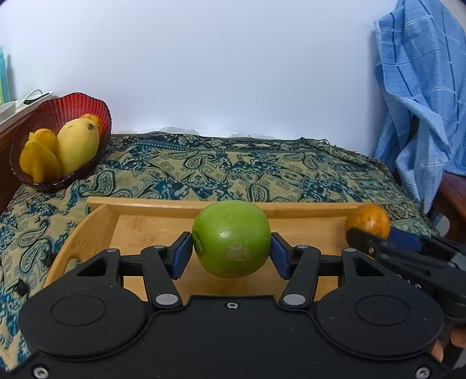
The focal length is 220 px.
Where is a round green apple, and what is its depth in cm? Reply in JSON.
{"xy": [230, 231], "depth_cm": 12.7}
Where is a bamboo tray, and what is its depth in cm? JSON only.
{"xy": [130, 225], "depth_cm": 22.3}
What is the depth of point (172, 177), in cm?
32.3
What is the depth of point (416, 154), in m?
0.443
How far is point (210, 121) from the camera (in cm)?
53.7
